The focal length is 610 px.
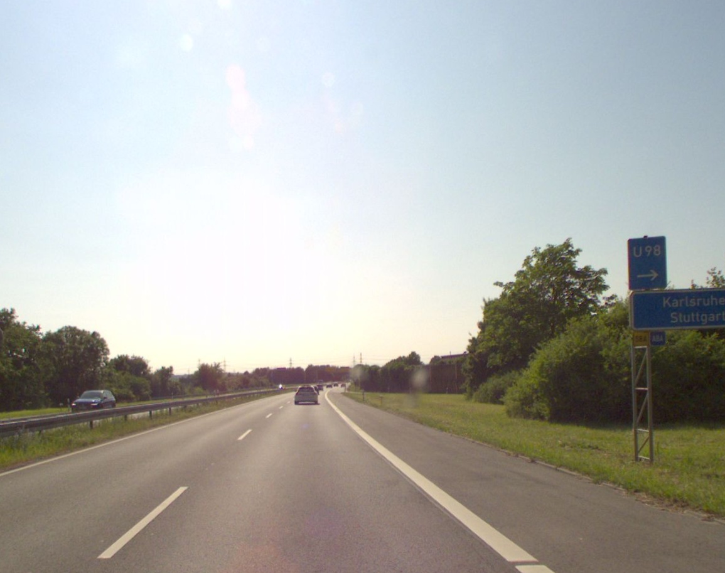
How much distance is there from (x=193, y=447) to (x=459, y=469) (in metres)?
7.80

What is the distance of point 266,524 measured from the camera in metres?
6.39

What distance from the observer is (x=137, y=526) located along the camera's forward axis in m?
6.19

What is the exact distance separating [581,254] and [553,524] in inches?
1200

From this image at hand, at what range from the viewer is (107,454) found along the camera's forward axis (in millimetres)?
13528

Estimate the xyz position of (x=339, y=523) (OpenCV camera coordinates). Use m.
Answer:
(-0.27, 2.62, 6.52)

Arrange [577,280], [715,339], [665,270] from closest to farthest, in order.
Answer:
[665,270], [715,339], [577,280]

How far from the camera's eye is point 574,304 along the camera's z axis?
33.4m

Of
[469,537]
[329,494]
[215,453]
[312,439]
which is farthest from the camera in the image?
[312,439]

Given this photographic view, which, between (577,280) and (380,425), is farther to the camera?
(577,280)

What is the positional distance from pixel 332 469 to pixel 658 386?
1491 cm

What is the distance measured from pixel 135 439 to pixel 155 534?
13.0m

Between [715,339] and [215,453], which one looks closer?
[215,453]

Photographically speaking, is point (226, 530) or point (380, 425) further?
point (380, 425)

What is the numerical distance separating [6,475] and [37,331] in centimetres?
5802

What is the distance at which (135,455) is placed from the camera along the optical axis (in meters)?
13.3

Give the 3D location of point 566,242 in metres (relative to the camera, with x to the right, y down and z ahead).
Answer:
(10.82, -2.12, 35.37)

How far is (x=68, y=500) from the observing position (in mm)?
7736

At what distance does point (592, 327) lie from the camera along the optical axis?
24.3 metres

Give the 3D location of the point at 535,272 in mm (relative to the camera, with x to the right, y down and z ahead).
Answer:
(8222, -485, 31469)

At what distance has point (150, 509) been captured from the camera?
7118 mm

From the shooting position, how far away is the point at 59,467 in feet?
36.7

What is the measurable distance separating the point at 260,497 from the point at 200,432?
13013 mm
